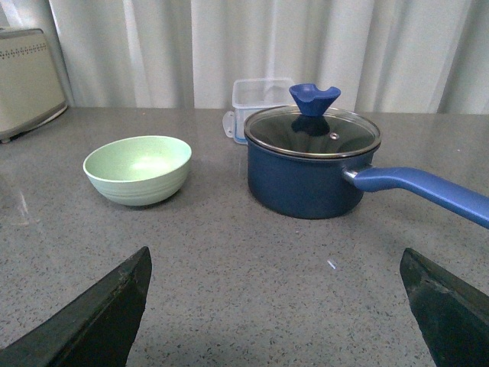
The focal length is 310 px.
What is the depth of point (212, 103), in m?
0.75
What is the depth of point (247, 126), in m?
0.38
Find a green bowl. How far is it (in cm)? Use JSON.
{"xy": [138, 171], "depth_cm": 43.9}
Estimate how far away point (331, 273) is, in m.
0.29
